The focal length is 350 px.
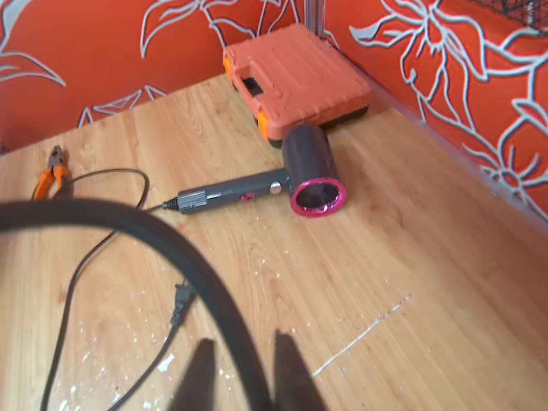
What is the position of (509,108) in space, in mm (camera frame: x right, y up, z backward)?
(310, 122, -476)

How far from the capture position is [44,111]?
2.154 feet

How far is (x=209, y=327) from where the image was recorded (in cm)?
42.9

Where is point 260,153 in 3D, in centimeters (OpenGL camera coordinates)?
(-2.6, 8.4, -58.6)

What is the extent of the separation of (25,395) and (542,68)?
689 mm

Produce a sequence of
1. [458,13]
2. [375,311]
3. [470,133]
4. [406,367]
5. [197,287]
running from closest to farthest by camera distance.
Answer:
[197,287]
[406,367]
[375,311]
[458,13]
[470,133]

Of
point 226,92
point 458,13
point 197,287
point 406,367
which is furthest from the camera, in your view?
point 226,92

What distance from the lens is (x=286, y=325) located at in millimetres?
426

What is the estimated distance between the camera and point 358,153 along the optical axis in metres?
0.570

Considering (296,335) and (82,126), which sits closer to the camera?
(296,335)

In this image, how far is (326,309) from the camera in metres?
0.434

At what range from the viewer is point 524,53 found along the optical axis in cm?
42.8

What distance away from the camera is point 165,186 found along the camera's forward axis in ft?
1.839

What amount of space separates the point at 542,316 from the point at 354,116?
0.346 meters

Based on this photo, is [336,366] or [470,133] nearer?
[336,366]

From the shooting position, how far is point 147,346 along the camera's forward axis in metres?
0.422

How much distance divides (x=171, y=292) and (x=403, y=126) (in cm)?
44.4

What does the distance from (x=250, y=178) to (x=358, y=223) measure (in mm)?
161

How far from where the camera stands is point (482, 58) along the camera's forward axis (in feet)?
1.565

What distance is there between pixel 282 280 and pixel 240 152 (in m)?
0.230

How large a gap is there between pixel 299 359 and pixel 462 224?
1.520 ft

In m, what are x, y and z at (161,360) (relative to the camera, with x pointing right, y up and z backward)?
(-0.130, -0.162, -0.412)

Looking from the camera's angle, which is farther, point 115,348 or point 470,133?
point 470,133
